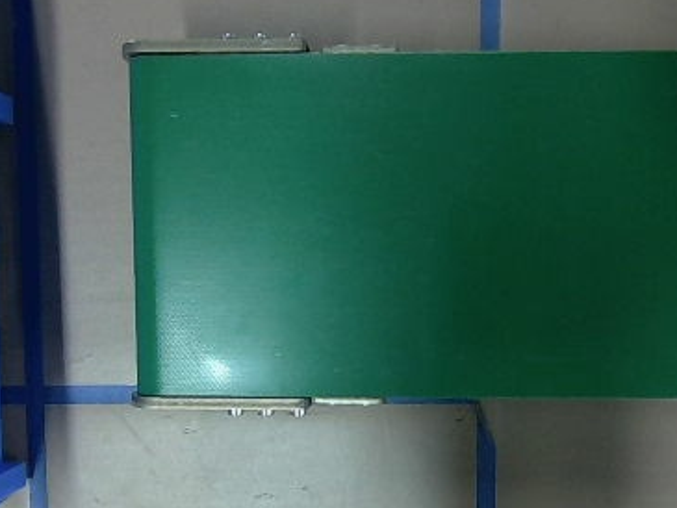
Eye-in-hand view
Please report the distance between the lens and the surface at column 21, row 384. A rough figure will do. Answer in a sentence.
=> The depth of the surface at column 21, row 384 is 19 inches.
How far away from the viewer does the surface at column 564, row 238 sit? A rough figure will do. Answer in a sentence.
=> Relative to the camera, the surface at column 564, row 238 sits at a depth of 15 inches.
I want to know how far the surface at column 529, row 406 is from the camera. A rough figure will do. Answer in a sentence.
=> The surface at column 529, row 406 is at a depth of 18 inches.
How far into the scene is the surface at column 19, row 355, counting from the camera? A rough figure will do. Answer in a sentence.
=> From the lens, the surface at column 19, row 355 is about 19 inches away.
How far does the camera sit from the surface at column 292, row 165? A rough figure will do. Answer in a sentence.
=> The scene depth at the surface at column 292, row 165 is 16 inches.
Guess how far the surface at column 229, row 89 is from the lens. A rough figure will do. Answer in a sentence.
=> In this image, the depth of the surface at column 229, row 89 is roughly 16 inches.
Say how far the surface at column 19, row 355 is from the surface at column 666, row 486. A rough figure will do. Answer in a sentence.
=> As the crow flies, the surface at column 19, row 355 to the surface at column 666, row 486 is 14 inches.
